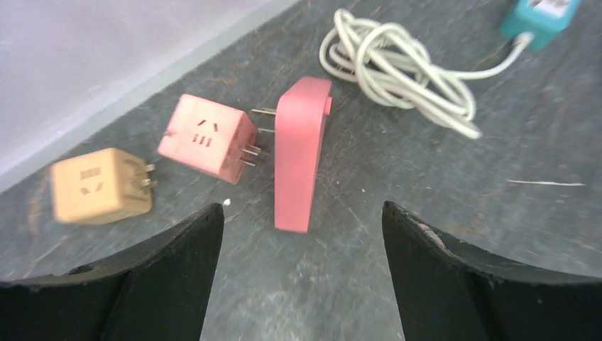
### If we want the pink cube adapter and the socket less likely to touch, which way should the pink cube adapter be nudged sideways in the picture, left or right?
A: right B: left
B: left

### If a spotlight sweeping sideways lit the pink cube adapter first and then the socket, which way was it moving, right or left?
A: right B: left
A: right

